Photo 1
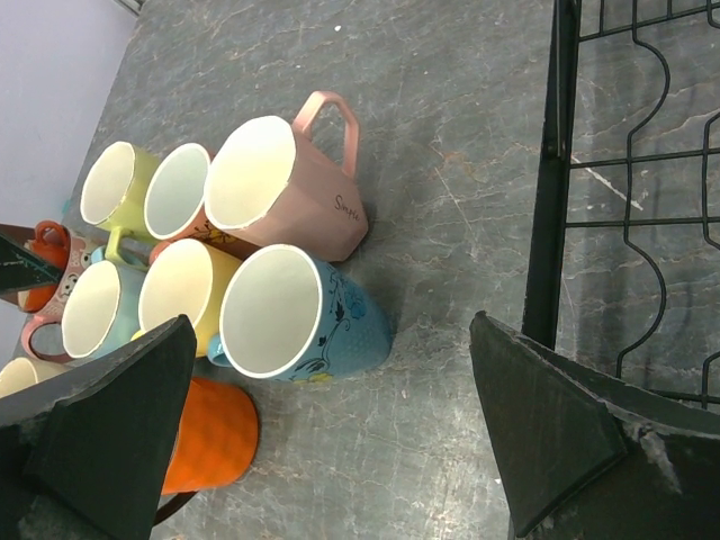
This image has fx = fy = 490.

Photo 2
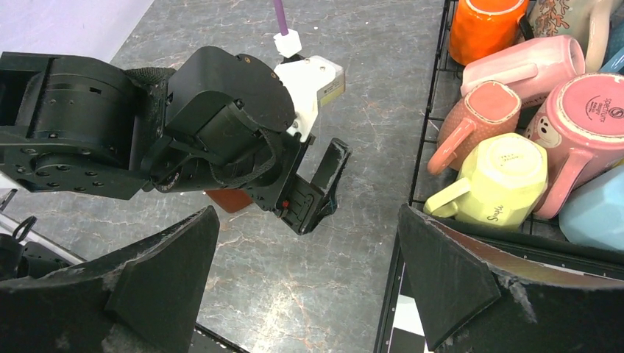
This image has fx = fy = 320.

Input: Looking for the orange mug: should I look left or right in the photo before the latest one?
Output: left
